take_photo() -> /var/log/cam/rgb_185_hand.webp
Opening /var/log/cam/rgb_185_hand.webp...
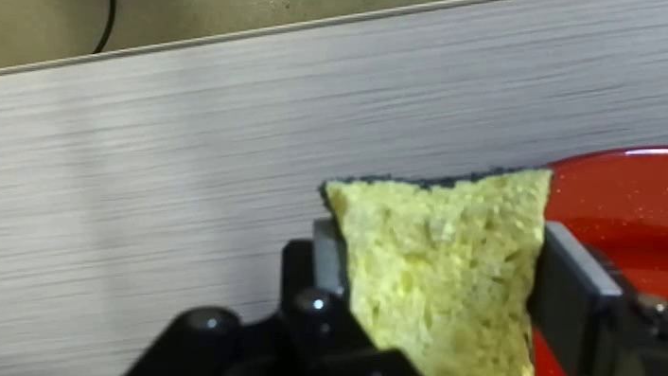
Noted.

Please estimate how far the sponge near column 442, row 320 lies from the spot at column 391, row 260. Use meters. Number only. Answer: 0.018
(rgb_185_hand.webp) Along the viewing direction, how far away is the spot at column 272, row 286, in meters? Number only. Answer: 0.264
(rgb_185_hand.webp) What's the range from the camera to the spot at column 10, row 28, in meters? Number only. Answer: 1.104
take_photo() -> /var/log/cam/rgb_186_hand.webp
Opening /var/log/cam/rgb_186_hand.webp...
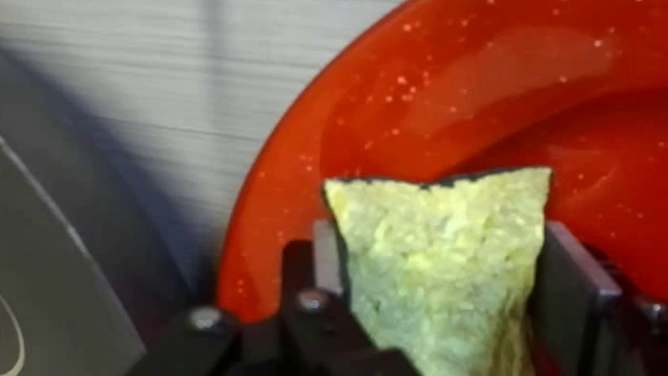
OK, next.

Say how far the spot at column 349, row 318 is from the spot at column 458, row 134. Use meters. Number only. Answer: 0.057
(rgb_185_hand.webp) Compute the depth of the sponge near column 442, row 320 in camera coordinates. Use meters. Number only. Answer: 0.158
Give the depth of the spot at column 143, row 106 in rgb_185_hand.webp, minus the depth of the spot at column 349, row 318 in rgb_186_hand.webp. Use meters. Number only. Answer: 0.122
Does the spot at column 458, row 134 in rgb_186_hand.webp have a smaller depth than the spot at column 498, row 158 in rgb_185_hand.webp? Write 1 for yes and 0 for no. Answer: 1
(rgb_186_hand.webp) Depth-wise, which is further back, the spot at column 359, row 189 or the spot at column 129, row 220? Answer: spot at column 129, row 220
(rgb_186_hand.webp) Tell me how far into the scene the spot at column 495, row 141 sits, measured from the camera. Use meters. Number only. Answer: 0.158
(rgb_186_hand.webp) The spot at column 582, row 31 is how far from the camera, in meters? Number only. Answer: 0.140
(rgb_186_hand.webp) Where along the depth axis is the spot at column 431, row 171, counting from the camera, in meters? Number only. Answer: 0.163
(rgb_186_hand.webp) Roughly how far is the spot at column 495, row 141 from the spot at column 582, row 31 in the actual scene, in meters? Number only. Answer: 0.030
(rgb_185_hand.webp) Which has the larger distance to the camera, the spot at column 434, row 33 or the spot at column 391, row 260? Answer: spot at column 434, row 33
